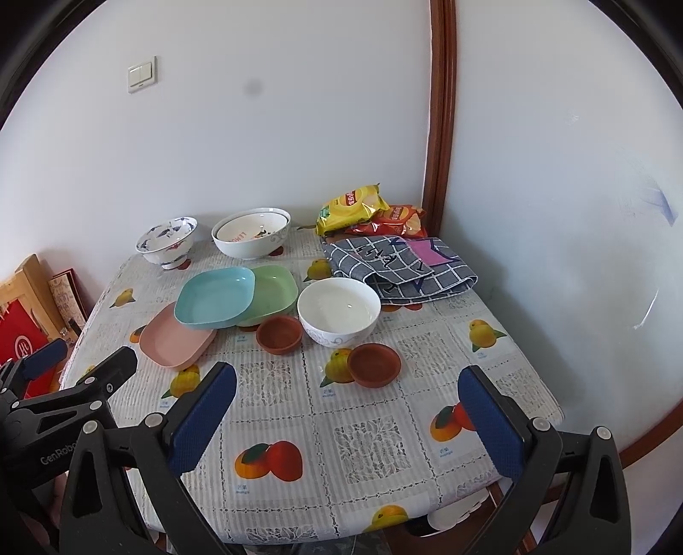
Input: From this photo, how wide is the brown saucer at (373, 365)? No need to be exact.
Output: 7cm
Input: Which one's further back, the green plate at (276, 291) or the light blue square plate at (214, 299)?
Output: the green plate
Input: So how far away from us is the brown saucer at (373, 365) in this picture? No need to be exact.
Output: 35cm
